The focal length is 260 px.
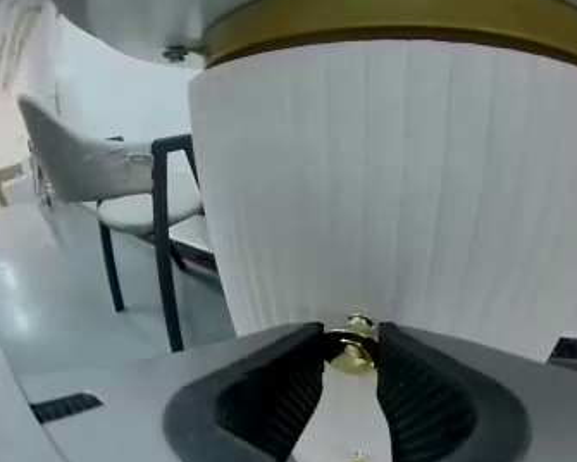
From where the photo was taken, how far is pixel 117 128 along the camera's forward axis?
1.344 m

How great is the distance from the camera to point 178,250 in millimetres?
1339

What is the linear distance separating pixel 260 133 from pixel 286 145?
0.013m

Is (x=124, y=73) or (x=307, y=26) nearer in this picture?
(x=307, y=26)

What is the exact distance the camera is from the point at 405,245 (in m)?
0.094

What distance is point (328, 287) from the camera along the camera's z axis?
0.376 feet

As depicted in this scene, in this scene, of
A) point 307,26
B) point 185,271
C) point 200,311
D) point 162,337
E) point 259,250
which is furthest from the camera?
point 185,271

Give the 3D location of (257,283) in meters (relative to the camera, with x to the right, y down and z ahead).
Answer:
(-0.016, 0.027, 0.138)

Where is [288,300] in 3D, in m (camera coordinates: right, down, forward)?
(-0.001, 0.034, 0.130)

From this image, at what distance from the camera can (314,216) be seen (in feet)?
0.348

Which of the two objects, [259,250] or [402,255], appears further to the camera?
[259,250]

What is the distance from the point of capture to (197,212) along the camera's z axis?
0.799m

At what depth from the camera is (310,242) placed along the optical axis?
0.111 metres

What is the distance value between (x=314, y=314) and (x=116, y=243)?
1.930m

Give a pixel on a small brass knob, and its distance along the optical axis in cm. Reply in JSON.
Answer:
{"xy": [347, 343], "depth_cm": 10.6}

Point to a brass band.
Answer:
(417, 7)

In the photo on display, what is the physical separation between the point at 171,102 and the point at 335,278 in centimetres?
115.2

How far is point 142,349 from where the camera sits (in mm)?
892
